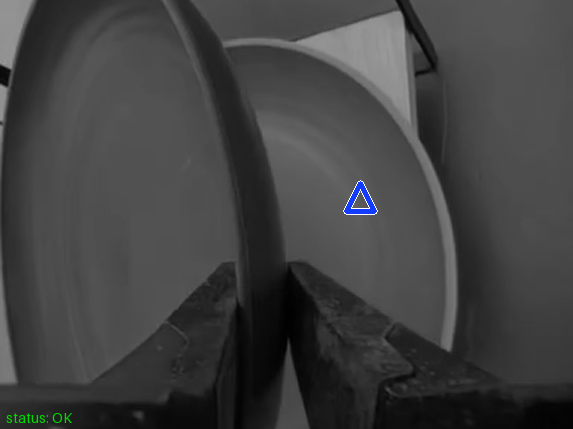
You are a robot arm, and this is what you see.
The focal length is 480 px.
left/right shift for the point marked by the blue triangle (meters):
right: 0.035
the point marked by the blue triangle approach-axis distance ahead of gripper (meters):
0.063
